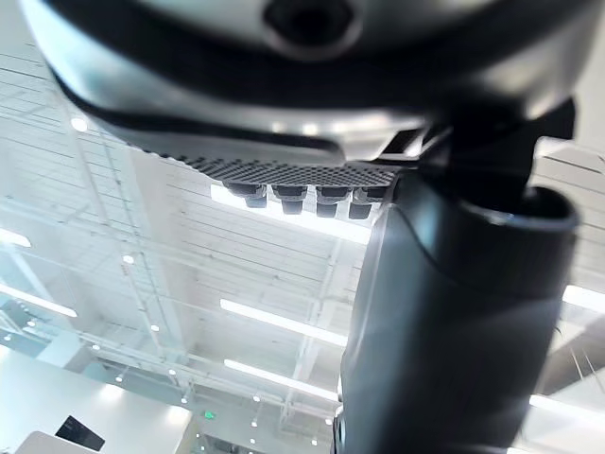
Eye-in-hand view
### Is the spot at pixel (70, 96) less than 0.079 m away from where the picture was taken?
Yes

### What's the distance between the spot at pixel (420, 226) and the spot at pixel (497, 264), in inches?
0.5 in

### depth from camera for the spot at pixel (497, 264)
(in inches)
1.8 in

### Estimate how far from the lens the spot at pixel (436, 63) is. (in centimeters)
4.1 cm

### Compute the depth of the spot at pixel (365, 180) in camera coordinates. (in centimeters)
7.4 cm

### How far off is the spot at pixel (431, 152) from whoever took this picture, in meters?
0.053 m

